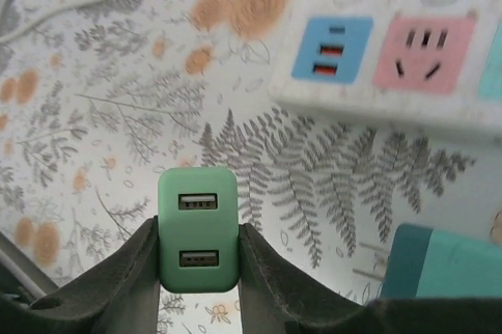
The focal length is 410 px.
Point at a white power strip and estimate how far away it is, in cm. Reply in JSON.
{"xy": [411, 47], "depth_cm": 17.9}
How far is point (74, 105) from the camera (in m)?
0.38
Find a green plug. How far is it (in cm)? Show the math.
Position in the image: (197, 204)
Endpoints: (197, 168), (199, 292)
Span in the image = √((199 − 197)² + (292 − 168)²) = 124 px
Real span ≈ 3.9 cm
Depth = focal length × real span ÷ span in the image = 410 × 3.9 ÷ 124 = 12.9 cm
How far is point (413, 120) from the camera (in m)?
0.18
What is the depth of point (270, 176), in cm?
24.4
